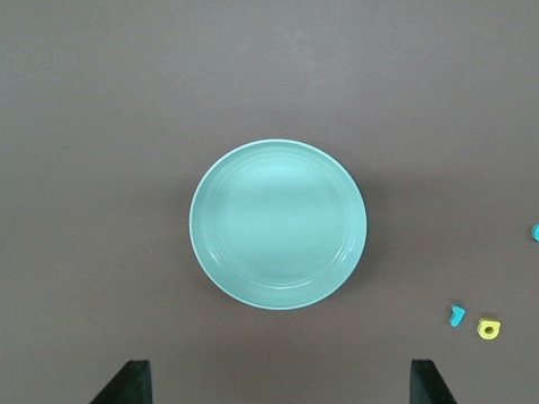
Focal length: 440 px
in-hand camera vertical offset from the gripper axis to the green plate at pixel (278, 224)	Up by 0.3 in.
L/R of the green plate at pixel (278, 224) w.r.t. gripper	Left.
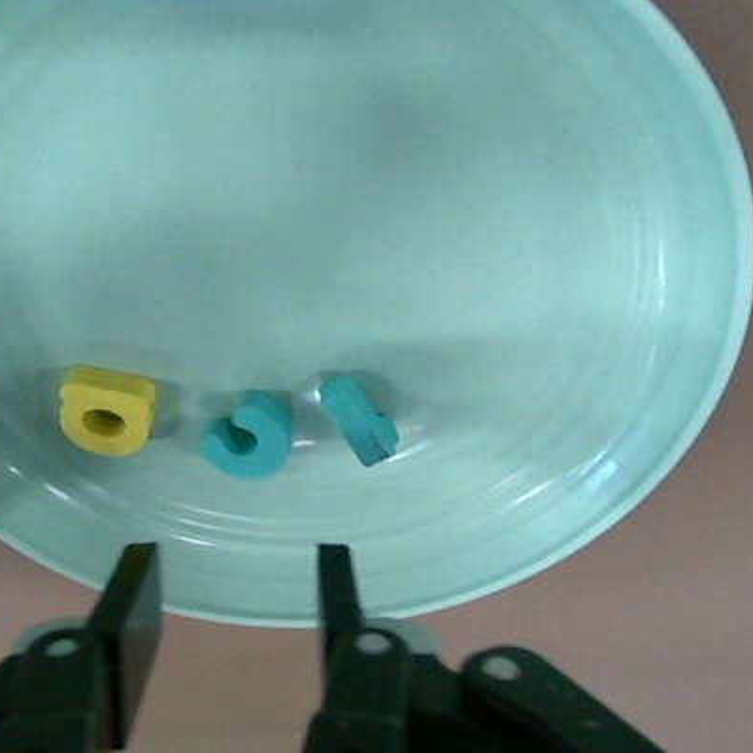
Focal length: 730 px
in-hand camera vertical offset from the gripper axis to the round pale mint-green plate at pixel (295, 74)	Up by 4.4 in.
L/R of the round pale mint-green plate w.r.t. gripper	Right.
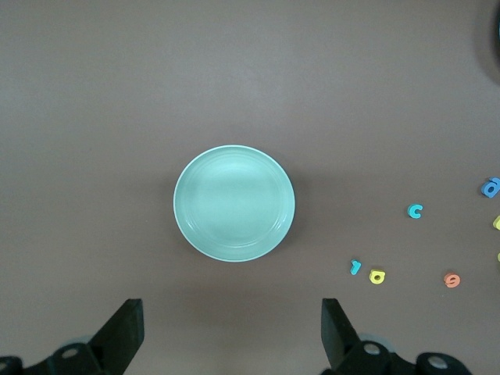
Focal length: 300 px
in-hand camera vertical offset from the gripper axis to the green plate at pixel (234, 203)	Up by 0.4 in.
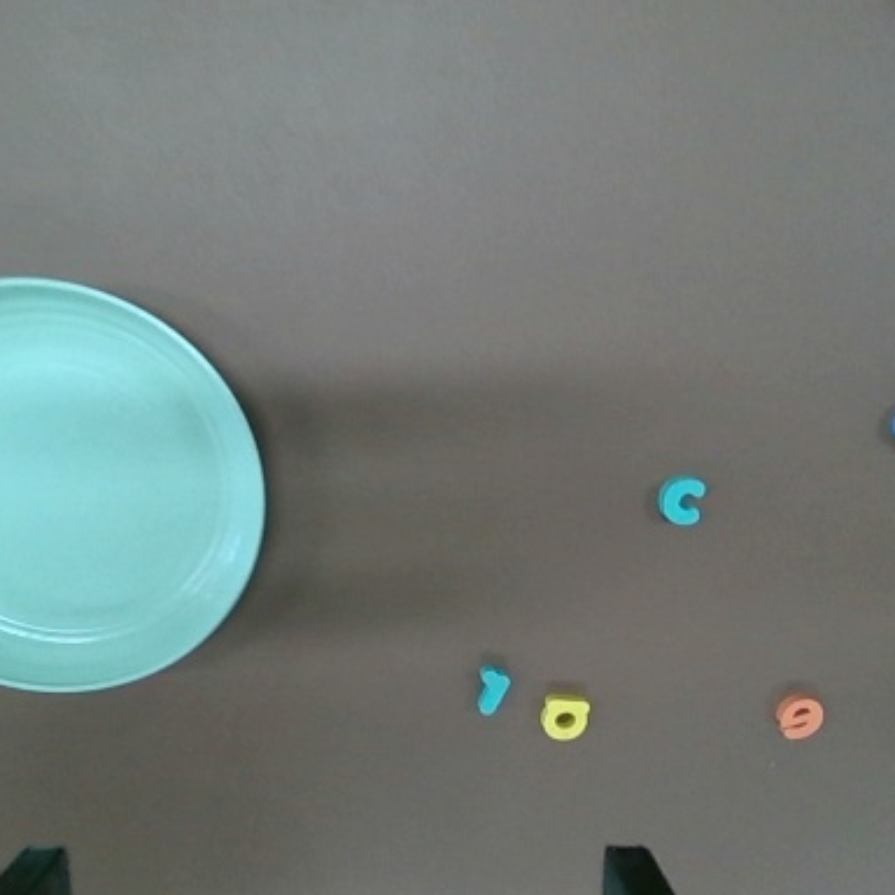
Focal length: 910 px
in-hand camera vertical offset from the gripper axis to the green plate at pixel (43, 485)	Up by 2.3 in.
